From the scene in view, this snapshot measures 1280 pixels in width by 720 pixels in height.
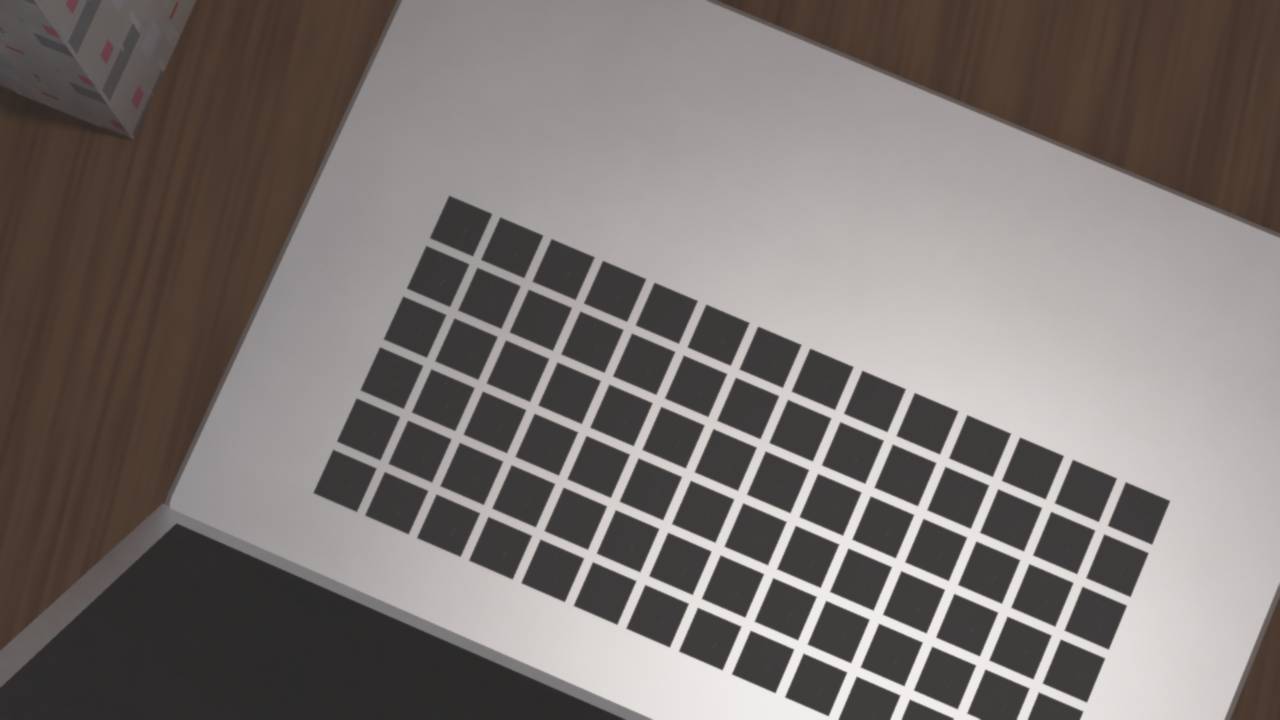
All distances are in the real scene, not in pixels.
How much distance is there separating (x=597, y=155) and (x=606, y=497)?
0.385 ft

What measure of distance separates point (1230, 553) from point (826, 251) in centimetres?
16.8

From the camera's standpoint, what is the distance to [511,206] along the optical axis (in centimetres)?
110.5

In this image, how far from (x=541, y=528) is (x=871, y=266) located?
14.2cm

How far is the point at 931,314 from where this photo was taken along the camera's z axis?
1096 millimetres

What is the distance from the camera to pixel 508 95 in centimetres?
111.2

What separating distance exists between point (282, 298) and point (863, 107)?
0.208 meters

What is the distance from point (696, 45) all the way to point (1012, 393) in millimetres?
161

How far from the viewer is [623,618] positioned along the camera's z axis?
3.541ft

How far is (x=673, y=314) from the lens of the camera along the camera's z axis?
3.597ft

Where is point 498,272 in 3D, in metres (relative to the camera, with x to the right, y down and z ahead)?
(-0.048, -0.030, 1.101)

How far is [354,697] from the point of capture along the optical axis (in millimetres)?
1012

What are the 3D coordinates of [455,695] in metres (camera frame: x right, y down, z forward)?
(-0.059, 0.107, 1.037)

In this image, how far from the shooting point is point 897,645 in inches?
42.32

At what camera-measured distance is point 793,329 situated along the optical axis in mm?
1096

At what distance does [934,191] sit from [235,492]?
0.841ft

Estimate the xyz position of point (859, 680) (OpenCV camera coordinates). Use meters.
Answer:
(0.072, 0.106, 1.073)

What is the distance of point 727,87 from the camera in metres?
1.111
